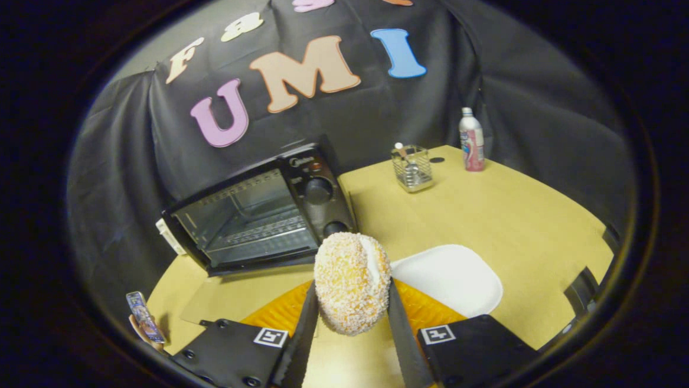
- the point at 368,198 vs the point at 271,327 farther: The point at 368,198.
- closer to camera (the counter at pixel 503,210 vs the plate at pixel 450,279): The plate.
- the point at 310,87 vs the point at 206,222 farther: The point at 310,87.
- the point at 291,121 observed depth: 65.0 centimeters.
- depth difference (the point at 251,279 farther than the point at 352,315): 19.4 centimeters.
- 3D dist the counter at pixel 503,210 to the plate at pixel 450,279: 20.4 centimeters.
